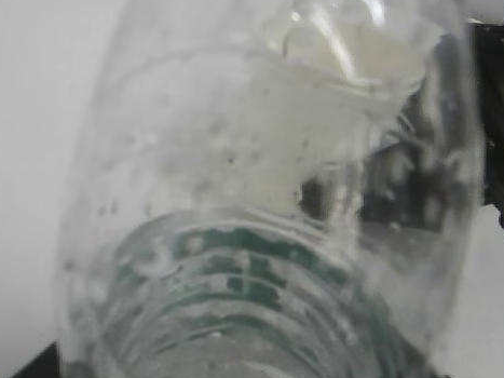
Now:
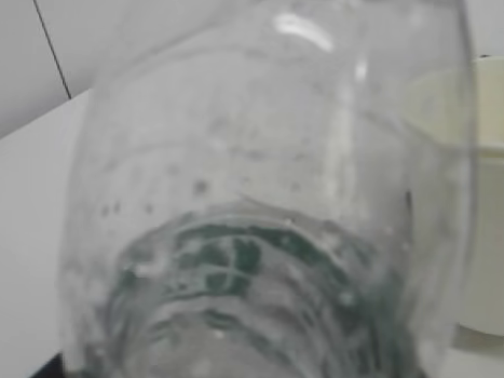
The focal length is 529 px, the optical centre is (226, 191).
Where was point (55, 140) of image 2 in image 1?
out of view
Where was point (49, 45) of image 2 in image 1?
out of view
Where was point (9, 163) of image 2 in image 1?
out of view
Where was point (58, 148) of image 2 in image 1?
out of view
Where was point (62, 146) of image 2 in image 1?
out of view
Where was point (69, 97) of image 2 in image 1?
out of view
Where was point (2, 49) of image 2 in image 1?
out of view
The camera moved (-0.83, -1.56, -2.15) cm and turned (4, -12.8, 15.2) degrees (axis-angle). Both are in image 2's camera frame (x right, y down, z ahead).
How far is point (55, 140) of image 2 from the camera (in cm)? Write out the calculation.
Same point in image 1: out of view, so can't triangulate
Estimated depth ≈ 42.9 cm
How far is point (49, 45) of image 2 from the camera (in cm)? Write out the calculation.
Same point in image 1: out of view, so can't triangulate
Estimated depth ≈ 48.2 cm
